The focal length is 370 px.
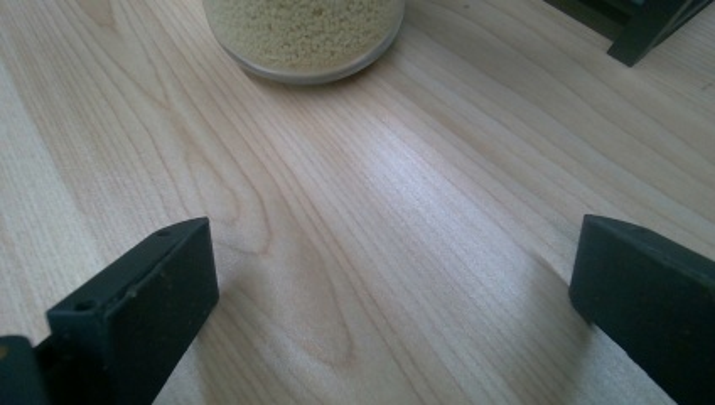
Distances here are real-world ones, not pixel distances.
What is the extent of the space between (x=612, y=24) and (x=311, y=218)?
122 mm

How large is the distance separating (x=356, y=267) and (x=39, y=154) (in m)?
0.098

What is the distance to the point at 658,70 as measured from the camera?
0.402ft

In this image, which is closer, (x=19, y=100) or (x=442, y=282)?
(x=442, y=282)

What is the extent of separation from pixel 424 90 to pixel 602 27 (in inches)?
2.75

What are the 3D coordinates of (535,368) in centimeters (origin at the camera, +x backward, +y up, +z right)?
(-8.4, -3.8, 4.1)

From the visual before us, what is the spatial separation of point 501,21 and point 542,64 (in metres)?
0.024

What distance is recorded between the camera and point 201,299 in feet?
0.237

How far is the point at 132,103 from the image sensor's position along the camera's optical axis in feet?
0.376

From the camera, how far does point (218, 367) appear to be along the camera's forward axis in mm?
83

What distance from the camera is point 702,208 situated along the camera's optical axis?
100mm

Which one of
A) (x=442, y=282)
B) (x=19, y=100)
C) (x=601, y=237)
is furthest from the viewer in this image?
(x=19, y=100)

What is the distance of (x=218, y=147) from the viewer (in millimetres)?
108

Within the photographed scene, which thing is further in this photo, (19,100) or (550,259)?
(19,100)

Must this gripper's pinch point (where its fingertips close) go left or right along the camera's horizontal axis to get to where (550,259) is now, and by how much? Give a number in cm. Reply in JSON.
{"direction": "right", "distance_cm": 4.1}

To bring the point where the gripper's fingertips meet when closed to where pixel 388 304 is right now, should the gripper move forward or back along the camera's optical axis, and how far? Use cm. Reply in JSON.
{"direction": "back", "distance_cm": 2.3}

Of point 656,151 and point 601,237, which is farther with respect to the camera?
point 656,151

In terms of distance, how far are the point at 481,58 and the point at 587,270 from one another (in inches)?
3.16

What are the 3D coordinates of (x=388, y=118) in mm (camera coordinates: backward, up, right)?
(-113, 26, 10)

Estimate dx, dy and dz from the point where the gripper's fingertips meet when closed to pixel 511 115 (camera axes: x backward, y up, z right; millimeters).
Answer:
(-2, 34, 40)

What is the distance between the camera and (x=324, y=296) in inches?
3.55

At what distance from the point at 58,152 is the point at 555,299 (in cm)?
14.3

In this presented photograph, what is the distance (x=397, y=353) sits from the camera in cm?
8.5

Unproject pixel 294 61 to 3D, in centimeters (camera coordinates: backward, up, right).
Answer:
(-10.3, 4.0, -1.8)

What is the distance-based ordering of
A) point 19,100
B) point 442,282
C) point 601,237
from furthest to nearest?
1. point 19,100
2. point 442,282
3. point 601,237

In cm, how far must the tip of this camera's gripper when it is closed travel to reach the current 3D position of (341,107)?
3.9

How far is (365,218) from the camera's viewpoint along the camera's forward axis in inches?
3.90
